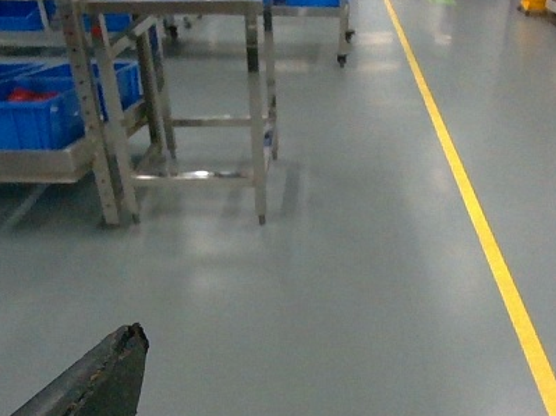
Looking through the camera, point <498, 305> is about 1.6 m away.
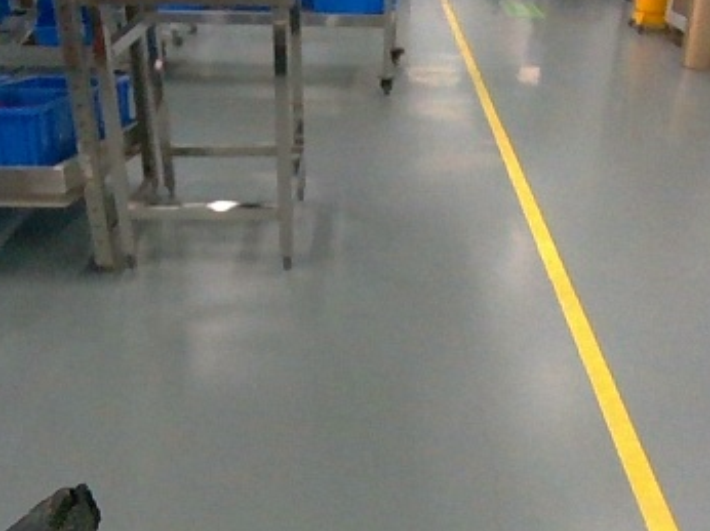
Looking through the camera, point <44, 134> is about 2.2 m away.
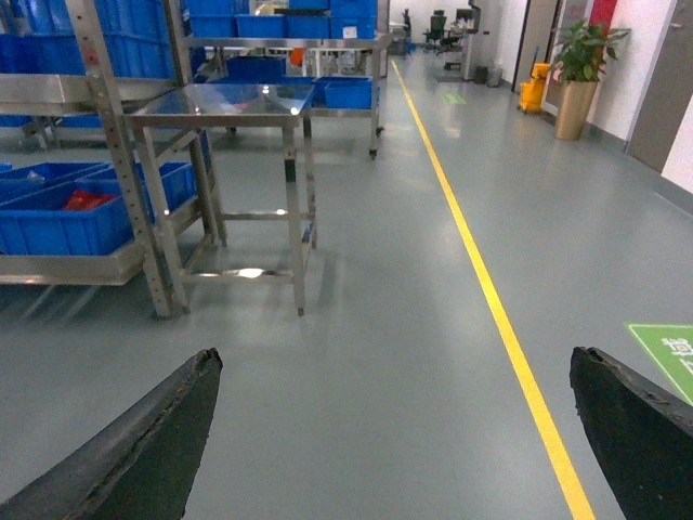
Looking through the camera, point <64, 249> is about 1.4 m away.
